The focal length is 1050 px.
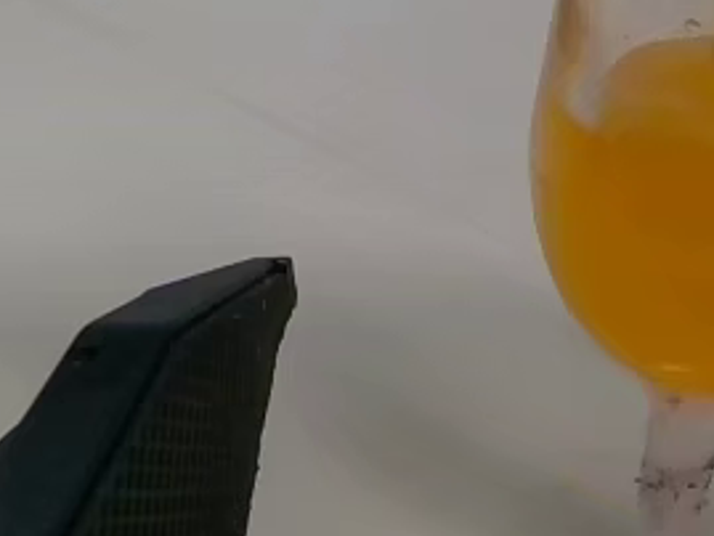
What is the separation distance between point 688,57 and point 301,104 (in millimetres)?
383

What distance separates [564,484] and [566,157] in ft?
0.481

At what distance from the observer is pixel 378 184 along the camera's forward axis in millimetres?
446

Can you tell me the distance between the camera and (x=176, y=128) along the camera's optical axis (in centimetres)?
49.3

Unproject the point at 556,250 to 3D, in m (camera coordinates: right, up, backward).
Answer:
(0.035, 0.003, -0.180)

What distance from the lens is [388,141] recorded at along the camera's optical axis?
19.06 inches

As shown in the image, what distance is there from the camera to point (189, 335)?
8.2 cm

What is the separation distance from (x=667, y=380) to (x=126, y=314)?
0.403 ft

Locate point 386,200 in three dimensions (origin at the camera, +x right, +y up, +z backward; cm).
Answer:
(1.3, 2.8, -43.4)

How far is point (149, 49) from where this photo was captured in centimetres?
58.5

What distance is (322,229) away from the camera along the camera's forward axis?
1.358 feet

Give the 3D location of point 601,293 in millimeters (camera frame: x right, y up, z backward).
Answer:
(41, -4, -174)

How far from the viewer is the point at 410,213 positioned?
425mm

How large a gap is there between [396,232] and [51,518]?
13.72 inches

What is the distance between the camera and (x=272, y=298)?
0.328 ft

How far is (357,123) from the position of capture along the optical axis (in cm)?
50.2
